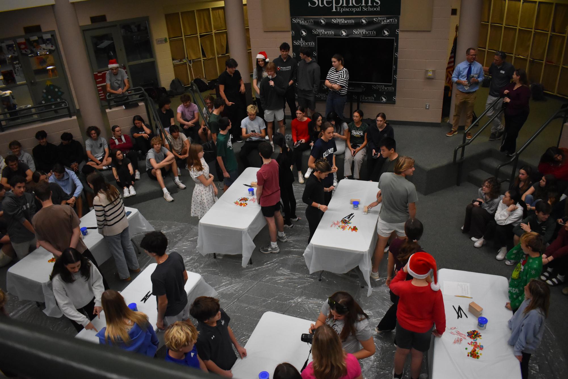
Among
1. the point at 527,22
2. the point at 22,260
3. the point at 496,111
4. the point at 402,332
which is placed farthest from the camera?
the point at 527,22

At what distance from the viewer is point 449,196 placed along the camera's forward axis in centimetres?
721

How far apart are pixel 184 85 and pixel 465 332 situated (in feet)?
37.1

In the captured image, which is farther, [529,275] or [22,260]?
[22,260]

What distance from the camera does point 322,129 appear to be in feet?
20.3

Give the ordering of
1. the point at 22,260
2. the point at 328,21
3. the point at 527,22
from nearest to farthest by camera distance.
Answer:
the point at 22,260 → the point at 328,21 → the point at 527,22

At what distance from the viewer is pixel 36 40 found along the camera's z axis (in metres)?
10.8

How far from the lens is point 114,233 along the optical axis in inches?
207

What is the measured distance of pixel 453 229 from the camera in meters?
6.36

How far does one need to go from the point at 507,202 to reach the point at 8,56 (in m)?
11.0

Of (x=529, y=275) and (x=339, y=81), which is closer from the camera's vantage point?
(x=529, y=275)

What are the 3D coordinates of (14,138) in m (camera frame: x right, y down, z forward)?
(-4.57, -0.87, 7.67)

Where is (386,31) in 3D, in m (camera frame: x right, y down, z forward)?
(1.93, -2.97, 8.54)

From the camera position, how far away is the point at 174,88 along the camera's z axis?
12812 millimetres

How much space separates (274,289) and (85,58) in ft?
19.3

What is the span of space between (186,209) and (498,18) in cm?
976

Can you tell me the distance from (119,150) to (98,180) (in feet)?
9.28

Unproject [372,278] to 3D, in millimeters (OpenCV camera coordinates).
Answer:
(1059, 1063, 5410)

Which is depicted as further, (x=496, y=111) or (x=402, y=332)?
(x=496, y=111)

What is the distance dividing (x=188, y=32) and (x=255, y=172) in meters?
7.89

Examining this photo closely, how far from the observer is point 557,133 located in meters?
8.09

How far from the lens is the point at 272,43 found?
30.8ft

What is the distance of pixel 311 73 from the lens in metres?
8.22
